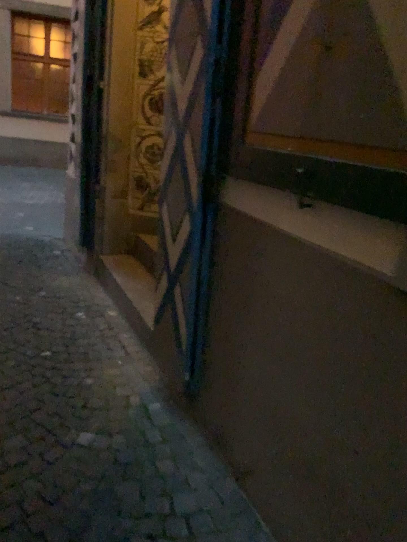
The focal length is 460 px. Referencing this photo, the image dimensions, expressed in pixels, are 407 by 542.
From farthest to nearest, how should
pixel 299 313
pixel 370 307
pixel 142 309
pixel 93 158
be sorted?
pixel 93 158 > pixel 142 309 > pixel 299 313 > pixel 370 307

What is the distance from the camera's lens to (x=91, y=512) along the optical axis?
1.53m

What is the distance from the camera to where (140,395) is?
218 cm

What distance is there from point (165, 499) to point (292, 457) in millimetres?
522

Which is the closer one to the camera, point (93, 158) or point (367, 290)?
point (367, 290)

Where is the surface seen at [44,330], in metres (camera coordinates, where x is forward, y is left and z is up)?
(2.74, 0.95, -0.39)

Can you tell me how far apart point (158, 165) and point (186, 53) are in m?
1.80

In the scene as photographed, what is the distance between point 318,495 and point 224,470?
543 mm

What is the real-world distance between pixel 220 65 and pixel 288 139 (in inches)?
17.7

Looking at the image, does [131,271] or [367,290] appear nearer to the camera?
[367,290]

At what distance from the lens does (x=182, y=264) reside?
1.81m

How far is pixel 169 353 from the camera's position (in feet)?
6.84

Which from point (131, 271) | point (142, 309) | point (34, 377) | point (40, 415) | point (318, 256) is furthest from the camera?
point (131, 271)

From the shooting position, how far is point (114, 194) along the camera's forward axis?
11.4 feet

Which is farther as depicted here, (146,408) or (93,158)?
(93,158)

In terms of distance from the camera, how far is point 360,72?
103 cm

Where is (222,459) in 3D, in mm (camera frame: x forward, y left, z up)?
(1772, -77, -757)

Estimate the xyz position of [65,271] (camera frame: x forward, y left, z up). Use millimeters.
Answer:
(3770, 1134, -49)

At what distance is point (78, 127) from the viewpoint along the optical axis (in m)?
3.36

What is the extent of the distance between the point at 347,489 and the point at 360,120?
0.91 metres

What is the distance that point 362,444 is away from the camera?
1.10 m

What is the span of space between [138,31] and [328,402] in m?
2.92

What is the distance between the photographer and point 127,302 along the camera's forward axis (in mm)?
2959
